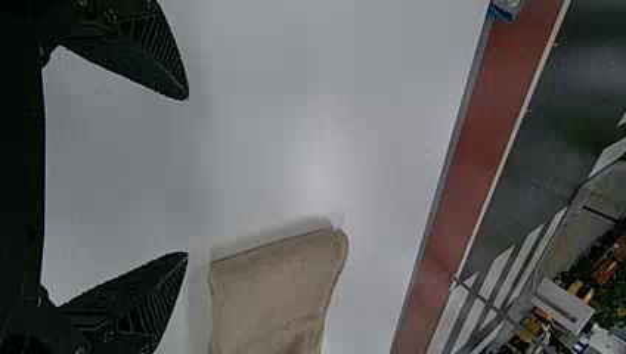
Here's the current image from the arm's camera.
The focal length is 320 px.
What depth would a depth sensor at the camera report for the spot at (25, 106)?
It's about 9.3 cm away.
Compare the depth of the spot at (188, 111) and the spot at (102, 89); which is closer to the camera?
The spot at (102, 89) is the nearer one.
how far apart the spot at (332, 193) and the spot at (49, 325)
roughly 30.9 cm
